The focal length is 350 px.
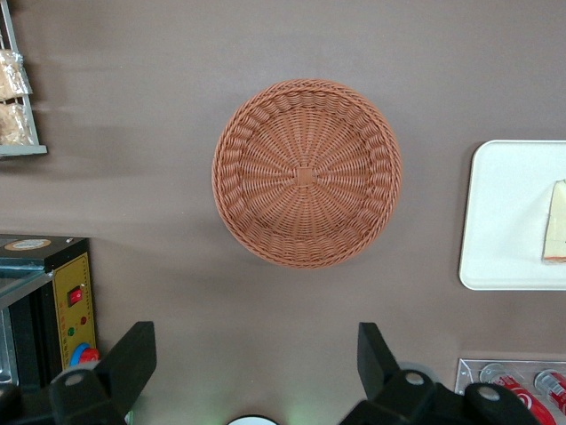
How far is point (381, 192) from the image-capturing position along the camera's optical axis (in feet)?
1.82

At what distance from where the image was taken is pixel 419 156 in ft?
1.90

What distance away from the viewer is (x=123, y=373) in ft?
0.39

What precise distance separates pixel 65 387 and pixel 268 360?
60.7cm

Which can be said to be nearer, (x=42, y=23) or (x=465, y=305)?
(x=42, y=23)

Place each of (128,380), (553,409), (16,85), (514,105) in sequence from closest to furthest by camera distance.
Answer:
(128,380) < (16,85) < (514,105) < (553,409)

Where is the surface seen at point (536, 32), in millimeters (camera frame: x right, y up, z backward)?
(397, 282, -540)

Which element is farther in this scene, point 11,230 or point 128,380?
point 11,230

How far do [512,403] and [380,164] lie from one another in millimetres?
485

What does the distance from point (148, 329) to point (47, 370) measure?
531 millimetres

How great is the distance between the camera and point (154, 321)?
64.6cm

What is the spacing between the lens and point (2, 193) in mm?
601

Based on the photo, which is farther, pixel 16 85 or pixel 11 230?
pixel 11 230

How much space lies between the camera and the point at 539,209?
593mm

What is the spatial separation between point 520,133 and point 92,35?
71.4cm

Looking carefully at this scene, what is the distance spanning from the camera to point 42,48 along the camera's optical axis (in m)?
0.56

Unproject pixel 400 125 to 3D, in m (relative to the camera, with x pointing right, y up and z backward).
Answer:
(0.194, 0.143, -0.570)

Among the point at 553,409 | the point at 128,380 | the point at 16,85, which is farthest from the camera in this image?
the point at 553,409

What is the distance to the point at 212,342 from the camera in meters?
0.65

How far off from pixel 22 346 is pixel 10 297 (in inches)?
5.01

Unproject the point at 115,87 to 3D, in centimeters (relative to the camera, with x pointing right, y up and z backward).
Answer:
(-27.3, 20.4, -56.5)

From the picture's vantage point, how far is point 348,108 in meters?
0.53

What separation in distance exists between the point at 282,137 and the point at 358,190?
0.507ft
